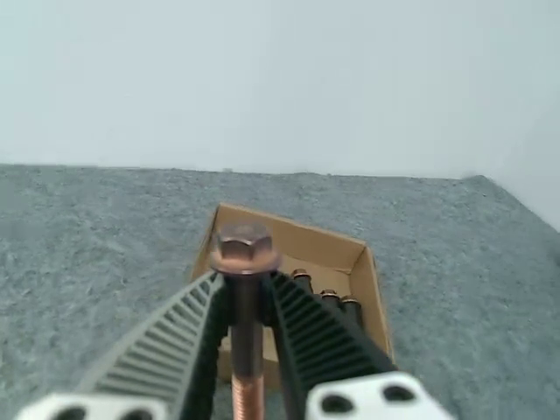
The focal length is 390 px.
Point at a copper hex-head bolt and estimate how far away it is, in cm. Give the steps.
Pixel: (243, 251)
Opposite edges: (245, 224), (245, 274)
Apparent size = 274 - 224 = 50 px
Actual size ≈ 1.5 cm
Depth = focal length × actual size / apparent size = 390 × 1.5 / 50 = 11.7 cm
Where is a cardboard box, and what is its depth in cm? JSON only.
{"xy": [339, 262], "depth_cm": 42.1}
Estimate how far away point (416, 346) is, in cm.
36.6
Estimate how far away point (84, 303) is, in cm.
29.8
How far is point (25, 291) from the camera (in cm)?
29.5
